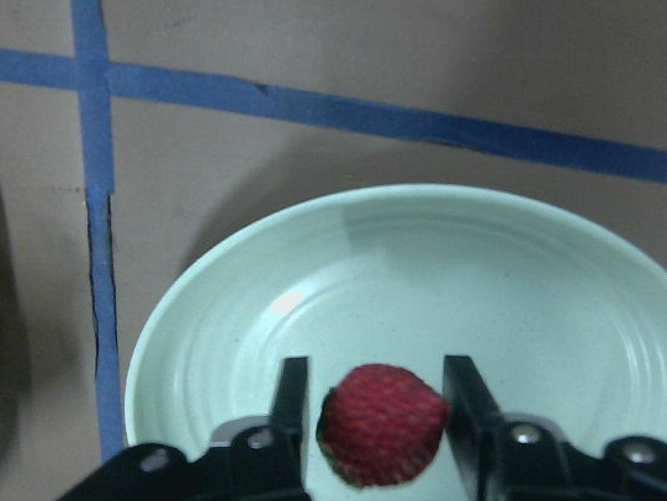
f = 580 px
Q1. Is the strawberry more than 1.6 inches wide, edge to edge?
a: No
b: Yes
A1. a

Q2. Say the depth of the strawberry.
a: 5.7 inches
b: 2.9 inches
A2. a

